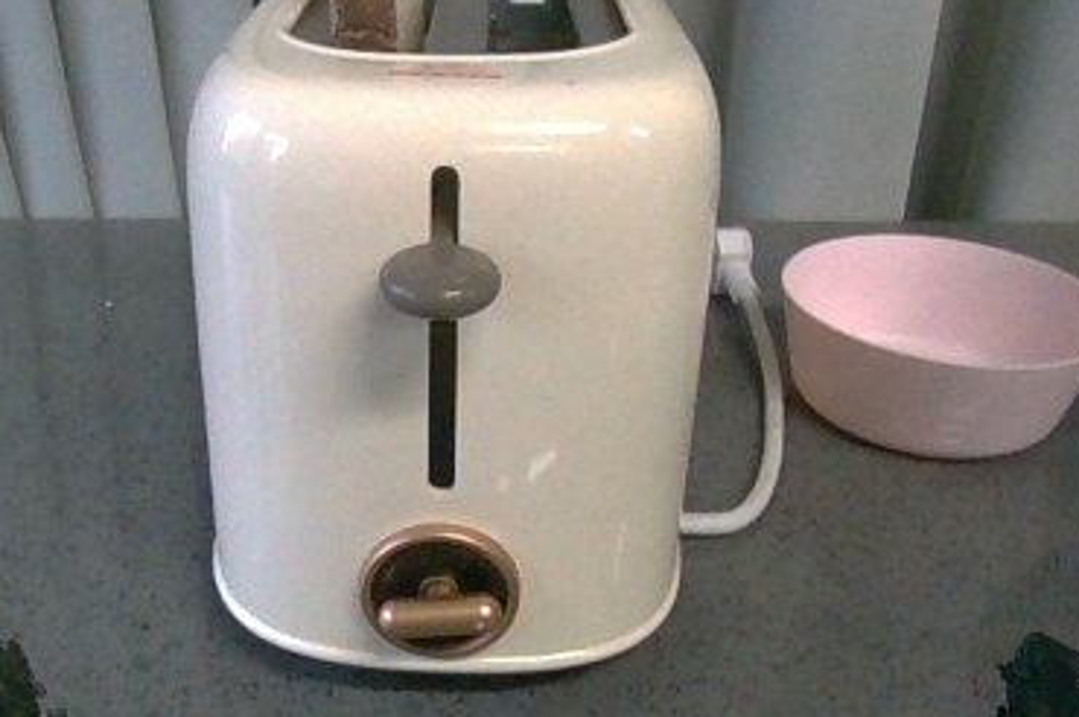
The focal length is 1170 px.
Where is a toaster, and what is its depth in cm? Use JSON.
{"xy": [450, 240], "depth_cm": 24.6}
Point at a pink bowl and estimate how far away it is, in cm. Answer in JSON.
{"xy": [975, 322], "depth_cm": 47.5}
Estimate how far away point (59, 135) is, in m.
0.615
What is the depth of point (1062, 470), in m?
0.410
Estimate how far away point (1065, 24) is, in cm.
58.2
